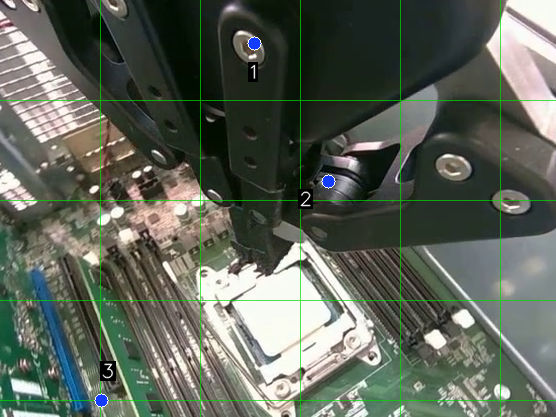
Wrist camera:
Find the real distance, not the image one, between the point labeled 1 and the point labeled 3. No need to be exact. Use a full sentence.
The point labeled 1 and the point labeled 3 are 21 cm apart.
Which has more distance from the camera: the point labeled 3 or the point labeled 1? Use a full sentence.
Given the point labeled 1 and the point labeled 3, the farther one from the lens is the point labeled 3.
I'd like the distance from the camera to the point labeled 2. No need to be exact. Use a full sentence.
The camera sees the point labeled 2 at a depth of 11 cm.
